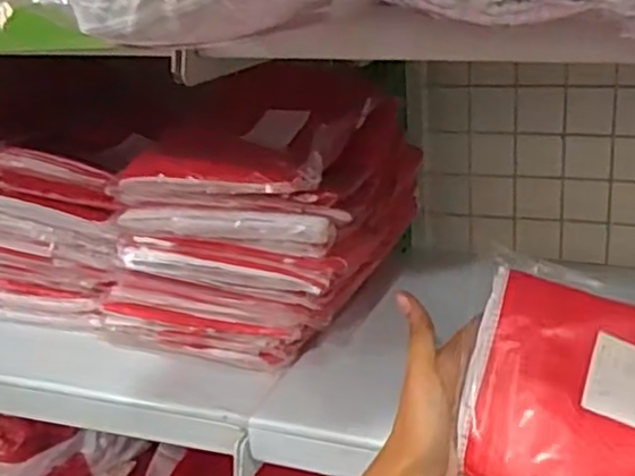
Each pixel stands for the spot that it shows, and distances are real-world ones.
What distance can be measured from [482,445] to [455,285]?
0.251 metres

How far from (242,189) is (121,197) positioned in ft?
0.331

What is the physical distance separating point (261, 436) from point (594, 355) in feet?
0.807

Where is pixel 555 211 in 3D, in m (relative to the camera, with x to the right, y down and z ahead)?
(0.260, -0.029, 0.776)

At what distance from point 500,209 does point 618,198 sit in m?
0.126

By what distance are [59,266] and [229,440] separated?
25.5cm

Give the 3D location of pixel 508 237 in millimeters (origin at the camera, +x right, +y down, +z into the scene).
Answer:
(215, -1, 804)

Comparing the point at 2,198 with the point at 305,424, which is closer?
the point at 305,424

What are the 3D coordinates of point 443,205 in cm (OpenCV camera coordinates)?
(14.5, -3.7, 82.0)

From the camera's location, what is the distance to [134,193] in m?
0.583

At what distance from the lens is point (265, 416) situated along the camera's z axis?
0.561 meters

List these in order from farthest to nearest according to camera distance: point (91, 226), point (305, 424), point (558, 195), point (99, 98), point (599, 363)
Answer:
point (99, 98) → point (558, 195) → point (91, 226) → point (305, 424) → point (599, 363)

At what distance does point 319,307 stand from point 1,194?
321 mm

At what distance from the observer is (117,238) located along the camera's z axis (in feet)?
1.981

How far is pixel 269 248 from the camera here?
570mm

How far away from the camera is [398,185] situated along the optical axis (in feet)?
2.241

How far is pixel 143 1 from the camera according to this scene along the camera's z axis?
306 millimetres

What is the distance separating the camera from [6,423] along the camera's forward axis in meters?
0.834

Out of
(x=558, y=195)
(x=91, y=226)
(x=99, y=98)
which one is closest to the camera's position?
(x=91, y=226)

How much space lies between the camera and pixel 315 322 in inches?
22.24

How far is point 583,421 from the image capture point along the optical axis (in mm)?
460

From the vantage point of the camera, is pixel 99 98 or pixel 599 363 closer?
pixel 599 363

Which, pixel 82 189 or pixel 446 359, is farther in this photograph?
pixel 82 189
